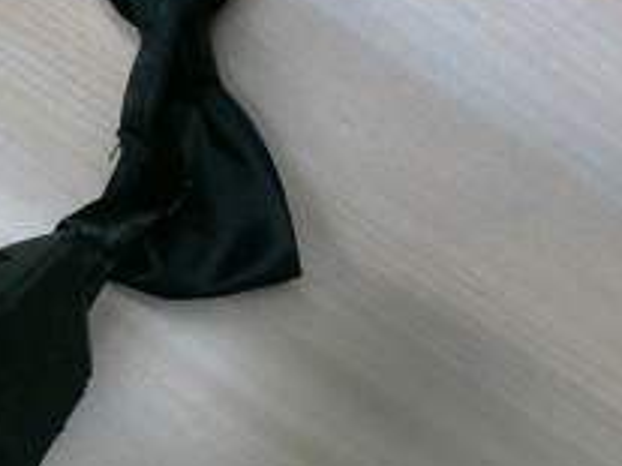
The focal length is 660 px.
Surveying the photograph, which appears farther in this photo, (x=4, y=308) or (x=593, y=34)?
(x=593, y=34)

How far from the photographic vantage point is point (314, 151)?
0.491 feet

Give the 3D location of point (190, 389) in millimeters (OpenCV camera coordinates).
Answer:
(-27, 36, 150)

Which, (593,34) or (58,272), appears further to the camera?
(593,34)

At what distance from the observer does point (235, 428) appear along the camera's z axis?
150 mm

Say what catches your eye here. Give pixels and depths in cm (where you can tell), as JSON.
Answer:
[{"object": "black bow tie", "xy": [184, 142]}, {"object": "table", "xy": [530, 55], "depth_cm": 15.0}]

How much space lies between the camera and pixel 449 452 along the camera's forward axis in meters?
0.15

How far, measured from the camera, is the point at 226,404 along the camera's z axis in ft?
0.49

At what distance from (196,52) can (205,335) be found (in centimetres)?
6.3

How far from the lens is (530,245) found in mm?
150

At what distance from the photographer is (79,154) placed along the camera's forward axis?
14.9 centimetres

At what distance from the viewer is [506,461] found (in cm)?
15.0

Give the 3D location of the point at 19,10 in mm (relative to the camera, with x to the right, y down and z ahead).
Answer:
(-67, -51, 150)

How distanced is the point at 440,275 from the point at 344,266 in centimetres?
2.2

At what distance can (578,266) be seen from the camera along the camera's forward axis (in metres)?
0.15

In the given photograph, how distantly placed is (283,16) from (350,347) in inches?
3.05

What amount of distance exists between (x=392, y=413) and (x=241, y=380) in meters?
0.04
